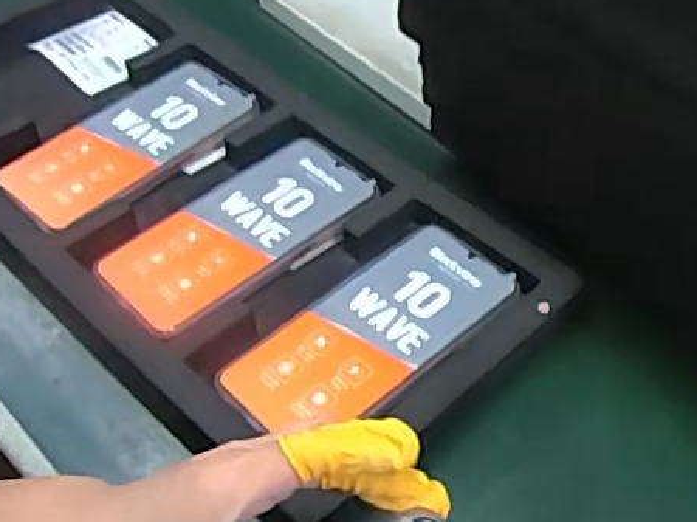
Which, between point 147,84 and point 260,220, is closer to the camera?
point 260,220

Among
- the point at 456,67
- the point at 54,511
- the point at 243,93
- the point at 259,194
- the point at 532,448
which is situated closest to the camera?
the point at 54,511

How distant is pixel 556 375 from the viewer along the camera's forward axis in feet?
1.523

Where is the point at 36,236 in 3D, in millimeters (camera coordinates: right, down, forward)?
(-187, -14, 533)

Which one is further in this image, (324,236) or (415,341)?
(324,236)

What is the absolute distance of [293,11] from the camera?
0.708 m

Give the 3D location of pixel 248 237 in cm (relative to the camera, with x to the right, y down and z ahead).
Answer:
(-6.1, -1.4, 53.8)

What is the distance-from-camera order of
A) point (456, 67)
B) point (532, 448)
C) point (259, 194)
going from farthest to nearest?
1. point (259, 194)
2. point (456, 67)
3. point (532, 448)

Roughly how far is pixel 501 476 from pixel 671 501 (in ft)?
0.290

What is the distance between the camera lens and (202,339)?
48.2 centimetres

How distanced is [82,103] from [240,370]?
279 mm

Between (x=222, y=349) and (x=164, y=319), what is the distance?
43 mm

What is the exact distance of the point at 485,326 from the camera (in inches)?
19.05

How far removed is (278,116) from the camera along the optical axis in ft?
1.997

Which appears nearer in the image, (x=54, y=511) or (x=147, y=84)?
(x=54, y=511)

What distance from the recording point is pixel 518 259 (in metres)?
0.511

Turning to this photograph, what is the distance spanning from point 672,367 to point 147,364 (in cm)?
28.3

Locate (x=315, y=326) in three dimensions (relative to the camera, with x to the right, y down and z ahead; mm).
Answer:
(-19, 37, 491)

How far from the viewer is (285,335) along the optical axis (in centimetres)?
48.6

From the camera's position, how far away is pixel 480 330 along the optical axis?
48.2cm

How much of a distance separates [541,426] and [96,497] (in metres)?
0.228

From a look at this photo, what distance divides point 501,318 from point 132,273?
22.0 centimetres

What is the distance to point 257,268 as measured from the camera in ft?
1.711
